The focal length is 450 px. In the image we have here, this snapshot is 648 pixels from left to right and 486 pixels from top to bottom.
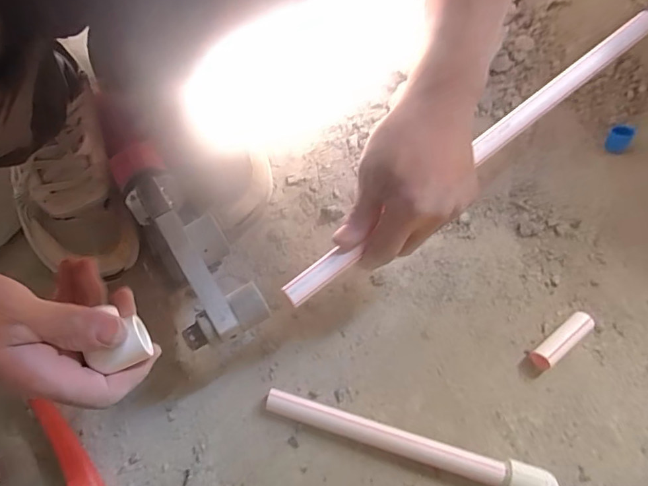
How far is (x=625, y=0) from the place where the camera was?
626mm

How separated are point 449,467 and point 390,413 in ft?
0.21

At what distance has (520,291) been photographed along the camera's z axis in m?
0.48

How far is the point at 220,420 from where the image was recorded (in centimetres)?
38.7

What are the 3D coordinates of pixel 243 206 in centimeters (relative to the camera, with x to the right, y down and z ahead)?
(-8.5, -3.5, 45.6)

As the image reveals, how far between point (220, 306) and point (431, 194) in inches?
7.02

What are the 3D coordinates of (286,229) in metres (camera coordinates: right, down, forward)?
(-0.046, -0.012, 0.498)

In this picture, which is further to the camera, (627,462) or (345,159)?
(345,159)

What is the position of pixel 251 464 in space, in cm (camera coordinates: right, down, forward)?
(-6.6, 19.9, 37.2)

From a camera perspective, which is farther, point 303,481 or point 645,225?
point 645,225

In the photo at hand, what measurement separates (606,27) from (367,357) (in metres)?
0.50

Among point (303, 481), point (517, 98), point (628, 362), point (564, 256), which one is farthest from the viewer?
point (517, 98)

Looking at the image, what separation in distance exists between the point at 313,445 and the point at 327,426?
0.02 meters

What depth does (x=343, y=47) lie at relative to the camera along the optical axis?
0.65m

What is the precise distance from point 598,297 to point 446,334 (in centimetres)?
15.8

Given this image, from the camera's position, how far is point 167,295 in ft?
1.44

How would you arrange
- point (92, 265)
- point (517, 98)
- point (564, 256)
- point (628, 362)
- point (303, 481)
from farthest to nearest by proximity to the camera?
point (517, 98) > point (564, 256) > point (628, 362) > point (303, 481) > point (92, 265)

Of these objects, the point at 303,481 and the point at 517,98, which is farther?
the point at 517,98

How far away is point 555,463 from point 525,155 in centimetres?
34.3

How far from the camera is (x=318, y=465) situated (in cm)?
37.9

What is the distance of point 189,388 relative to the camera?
0.40 metres

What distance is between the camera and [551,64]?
0.63 m

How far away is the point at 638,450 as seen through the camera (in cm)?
41.7
